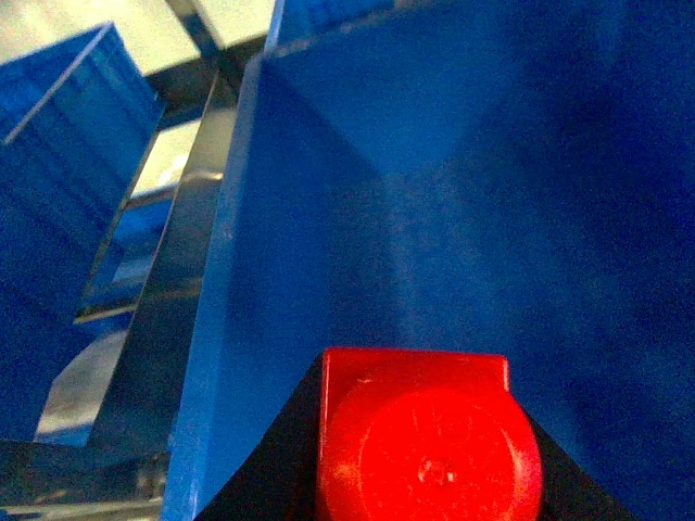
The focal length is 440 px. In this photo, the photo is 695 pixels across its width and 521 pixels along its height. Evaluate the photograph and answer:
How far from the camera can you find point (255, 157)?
314 millimetres

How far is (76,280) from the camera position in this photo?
0.53 metres

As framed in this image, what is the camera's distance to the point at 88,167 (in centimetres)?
60.2

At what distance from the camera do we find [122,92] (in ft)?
2.36

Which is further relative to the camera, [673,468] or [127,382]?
[127,382]

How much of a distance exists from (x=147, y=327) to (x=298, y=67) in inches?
11.32

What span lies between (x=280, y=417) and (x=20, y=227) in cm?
53.3

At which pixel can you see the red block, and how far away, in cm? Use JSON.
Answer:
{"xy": [424, 435], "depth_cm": 6.3}

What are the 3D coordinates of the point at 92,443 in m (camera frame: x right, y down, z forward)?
(-0.206, 0.136, 0.332)

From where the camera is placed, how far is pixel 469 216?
16.90 inches

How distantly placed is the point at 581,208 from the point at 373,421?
397 millimetres

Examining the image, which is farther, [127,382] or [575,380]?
[127,382]

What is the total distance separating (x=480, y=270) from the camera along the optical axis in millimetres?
392

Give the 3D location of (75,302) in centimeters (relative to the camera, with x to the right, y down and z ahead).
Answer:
(-34.6, 4.0, 52.3)

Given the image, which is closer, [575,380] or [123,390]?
[575,380]

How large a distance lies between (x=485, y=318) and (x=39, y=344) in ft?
1.52

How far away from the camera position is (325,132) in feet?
1.49

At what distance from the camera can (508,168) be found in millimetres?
447
